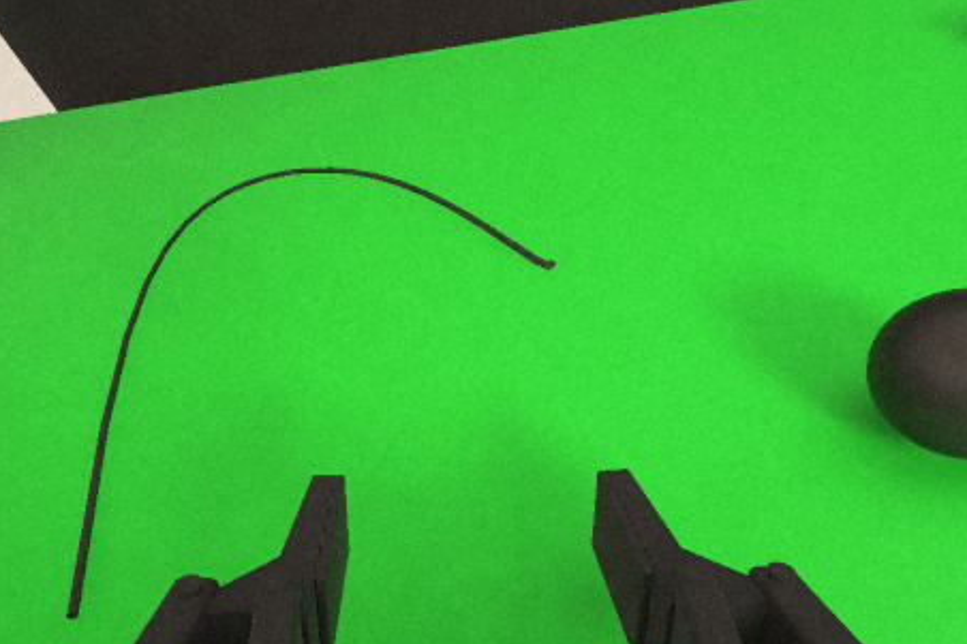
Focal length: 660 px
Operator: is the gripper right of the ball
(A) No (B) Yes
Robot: (A) No
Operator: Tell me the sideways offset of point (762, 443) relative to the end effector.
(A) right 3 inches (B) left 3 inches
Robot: (A) right 3 inches
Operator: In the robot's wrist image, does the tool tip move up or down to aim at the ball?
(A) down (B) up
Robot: (B) up
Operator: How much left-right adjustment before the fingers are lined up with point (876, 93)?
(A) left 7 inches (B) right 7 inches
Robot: (B) right 7 inches
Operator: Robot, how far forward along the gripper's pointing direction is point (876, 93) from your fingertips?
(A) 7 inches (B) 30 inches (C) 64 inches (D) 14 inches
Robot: (A) 7 inches
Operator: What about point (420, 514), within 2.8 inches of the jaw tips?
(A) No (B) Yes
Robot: (B) Yes
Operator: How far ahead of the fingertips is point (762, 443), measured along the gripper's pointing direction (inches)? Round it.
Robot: 1 inch
